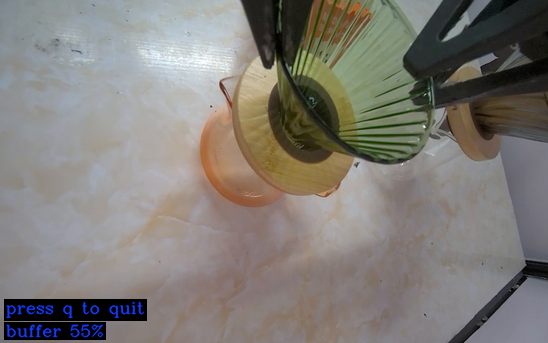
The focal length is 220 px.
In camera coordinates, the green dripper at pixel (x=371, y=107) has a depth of 14 cm.
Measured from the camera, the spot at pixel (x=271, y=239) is 23 cm away.
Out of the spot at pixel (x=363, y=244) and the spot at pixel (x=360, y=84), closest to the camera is the spot at pixel (x=360, y=84).
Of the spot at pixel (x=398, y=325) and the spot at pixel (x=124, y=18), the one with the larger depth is the spot at pixel (x=398, y=325).
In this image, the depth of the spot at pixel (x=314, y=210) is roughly 26 cm.
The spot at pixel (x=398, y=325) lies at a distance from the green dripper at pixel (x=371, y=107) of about 31 cm.
